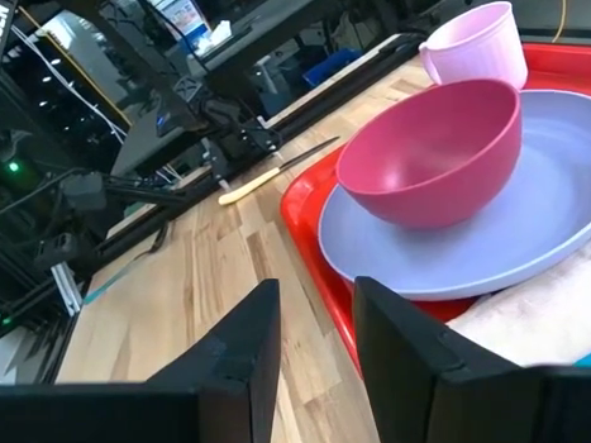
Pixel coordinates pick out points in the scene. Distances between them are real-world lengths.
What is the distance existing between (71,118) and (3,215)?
3.75 m

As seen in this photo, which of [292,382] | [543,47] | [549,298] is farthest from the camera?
[543,47]

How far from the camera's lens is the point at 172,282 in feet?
1.88

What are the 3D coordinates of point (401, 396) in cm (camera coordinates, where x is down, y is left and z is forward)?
(3.1, -1.9, 7.2)

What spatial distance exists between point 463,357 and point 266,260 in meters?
0.43

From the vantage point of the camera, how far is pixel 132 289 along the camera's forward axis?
625 mm

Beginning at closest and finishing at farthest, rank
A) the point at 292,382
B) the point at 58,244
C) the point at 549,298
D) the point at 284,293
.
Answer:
the point at 549,298
the point at 292,382
the point at 284,293
the point at 58,244

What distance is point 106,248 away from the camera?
2.588 feet

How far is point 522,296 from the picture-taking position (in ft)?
0.89

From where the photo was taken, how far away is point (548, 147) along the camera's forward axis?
14.26 inches

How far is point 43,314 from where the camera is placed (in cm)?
84.3

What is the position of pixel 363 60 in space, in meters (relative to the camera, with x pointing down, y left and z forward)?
(-0.338, -0.142, 0.868)

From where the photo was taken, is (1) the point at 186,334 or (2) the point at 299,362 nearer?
(2) the point at 299,362

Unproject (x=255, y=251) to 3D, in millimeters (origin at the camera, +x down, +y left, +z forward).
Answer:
(38, 52, 519)

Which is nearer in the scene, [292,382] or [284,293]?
[292,382]

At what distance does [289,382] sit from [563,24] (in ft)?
9.41

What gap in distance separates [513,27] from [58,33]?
408.9cm

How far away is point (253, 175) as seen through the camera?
2.309 feet

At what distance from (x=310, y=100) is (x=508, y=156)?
0.55m

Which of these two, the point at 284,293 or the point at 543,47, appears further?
the point at 543,47

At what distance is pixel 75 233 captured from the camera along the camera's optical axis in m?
0.57

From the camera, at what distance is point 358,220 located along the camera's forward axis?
425 mm

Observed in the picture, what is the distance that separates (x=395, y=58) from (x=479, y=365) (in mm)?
755
